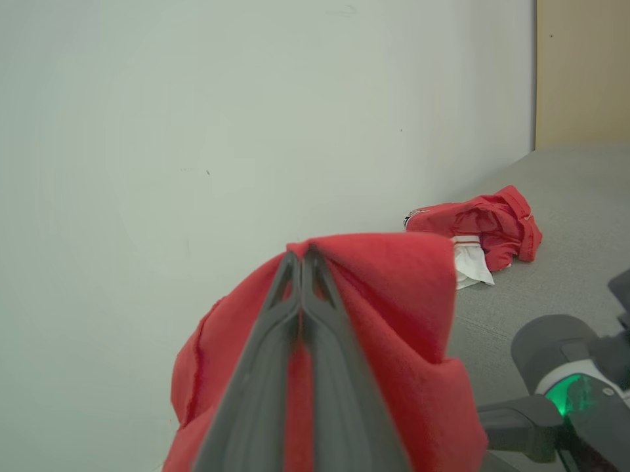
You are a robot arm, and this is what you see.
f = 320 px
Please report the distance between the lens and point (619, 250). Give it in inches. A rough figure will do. 20 inches
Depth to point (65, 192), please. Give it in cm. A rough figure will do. 45 centimeters
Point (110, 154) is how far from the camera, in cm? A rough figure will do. 48 centimeters
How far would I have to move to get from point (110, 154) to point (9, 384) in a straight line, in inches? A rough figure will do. 15 inches
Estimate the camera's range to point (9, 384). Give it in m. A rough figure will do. 0.43 meters
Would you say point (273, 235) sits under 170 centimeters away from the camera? Yes
